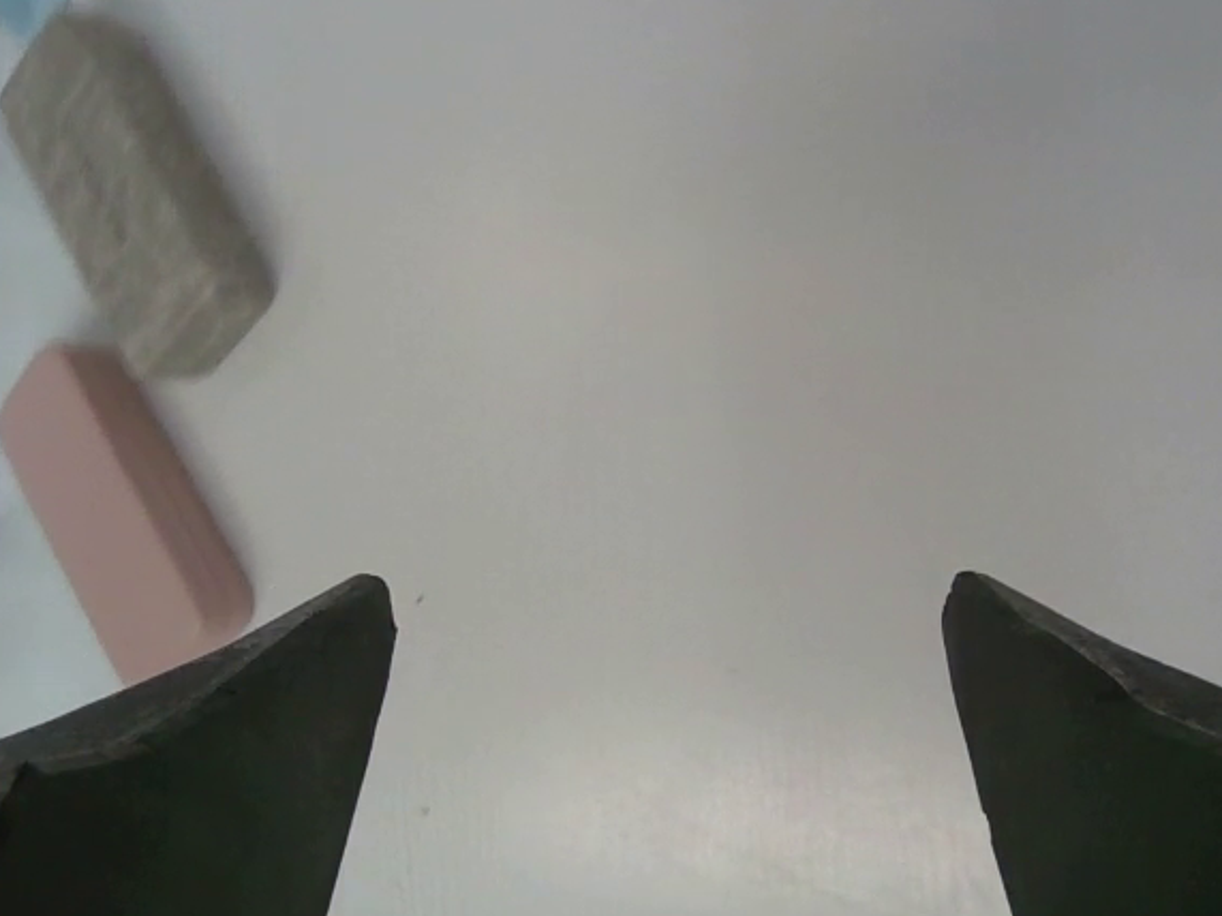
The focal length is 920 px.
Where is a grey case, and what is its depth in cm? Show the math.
Pixel: (161, 245)
Endpoints: (44, 31), (222, 358)
Apparent size = √((222 - 44)² + (358 - 31)²) = 372 px
Actual size ≈ 16.1 cm
Depth = focal length · actual size / apparent size = 920 · 16.1 / 372 = 39.8 cm
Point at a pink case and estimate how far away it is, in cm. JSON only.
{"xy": [125, 516], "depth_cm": 39.9}
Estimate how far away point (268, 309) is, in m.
0.393
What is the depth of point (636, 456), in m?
0.322
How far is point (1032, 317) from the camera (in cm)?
26.5
